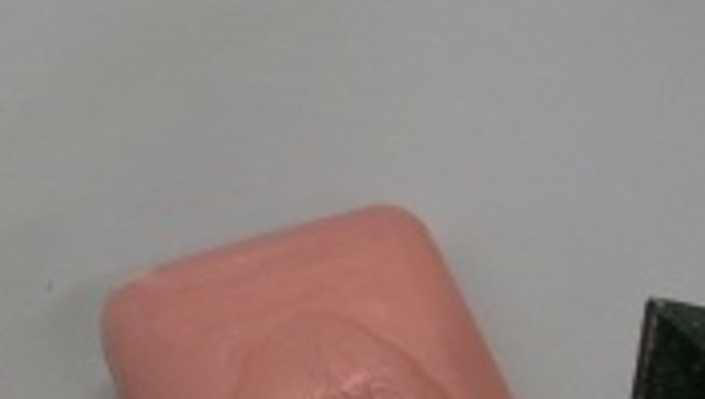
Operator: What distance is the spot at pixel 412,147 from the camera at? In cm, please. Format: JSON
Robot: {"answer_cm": 17.8}
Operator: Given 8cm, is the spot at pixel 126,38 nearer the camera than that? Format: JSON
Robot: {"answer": false}
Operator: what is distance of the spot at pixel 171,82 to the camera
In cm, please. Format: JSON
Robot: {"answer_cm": 18.0}
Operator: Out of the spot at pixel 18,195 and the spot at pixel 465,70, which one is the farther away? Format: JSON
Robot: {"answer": "spot at pixel 465,70"}
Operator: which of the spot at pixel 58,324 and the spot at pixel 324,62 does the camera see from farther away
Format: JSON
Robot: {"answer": "spot at pixel 324,62"}
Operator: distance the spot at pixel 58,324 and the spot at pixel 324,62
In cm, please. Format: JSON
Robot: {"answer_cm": 7.8}
